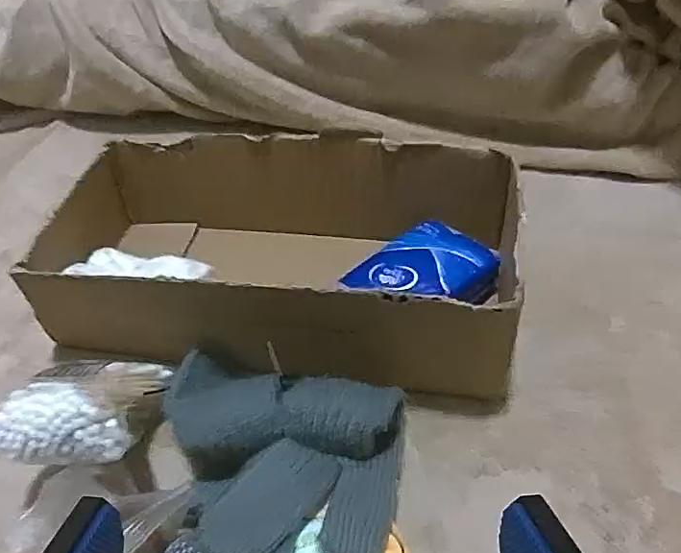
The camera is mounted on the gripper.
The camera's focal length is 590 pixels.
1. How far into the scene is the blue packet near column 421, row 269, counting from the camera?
around 306 mm
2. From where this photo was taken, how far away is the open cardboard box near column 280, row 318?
around 258 mm
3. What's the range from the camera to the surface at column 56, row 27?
around 489 mm
